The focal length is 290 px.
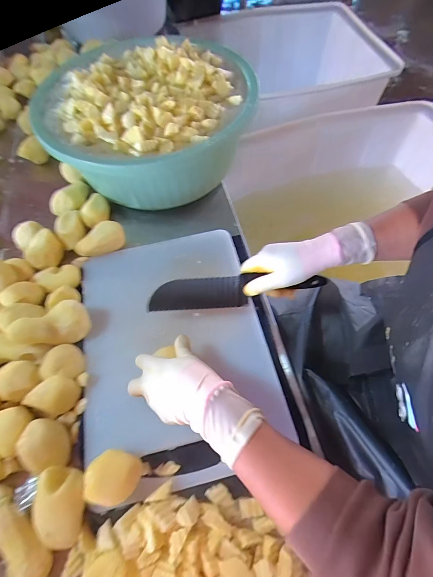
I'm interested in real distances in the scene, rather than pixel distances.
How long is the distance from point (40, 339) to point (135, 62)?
54.6 centimetres

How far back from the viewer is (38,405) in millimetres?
391

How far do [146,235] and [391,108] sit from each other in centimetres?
90.3

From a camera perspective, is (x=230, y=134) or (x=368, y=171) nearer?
(x=230, y=134)

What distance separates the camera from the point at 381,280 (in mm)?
504

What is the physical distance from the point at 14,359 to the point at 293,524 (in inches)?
16.23

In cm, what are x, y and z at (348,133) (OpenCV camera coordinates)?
(44.0, -51.6, 98.0)

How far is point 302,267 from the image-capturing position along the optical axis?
0.389 metres

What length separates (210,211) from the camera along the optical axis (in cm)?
60.5

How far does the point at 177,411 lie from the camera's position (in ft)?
1.097

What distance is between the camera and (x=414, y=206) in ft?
1.260

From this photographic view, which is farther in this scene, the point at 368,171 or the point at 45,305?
the point at 368,171

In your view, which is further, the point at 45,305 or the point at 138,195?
the point at 138,195

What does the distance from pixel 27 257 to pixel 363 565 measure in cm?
58.7

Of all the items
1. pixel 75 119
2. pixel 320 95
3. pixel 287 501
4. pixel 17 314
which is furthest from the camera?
pixel 320 95

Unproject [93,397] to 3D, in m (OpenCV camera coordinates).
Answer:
(-0.176, 0.155, 0.421)

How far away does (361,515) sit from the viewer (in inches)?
9.28

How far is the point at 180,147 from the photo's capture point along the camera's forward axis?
463 millimetres

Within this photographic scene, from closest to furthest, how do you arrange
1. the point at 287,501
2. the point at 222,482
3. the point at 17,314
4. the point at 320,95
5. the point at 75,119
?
1. the point at 287,501
2. the point at 222,482
3. the point at 17,314
4. the point at 75,119
5. the point at 320,95

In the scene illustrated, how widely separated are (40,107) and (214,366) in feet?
1.747

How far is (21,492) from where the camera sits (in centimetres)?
37.7

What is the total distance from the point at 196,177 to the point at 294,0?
4.297ft

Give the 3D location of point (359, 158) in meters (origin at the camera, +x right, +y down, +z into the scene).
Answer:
(0.507, -0.458, 1.042)
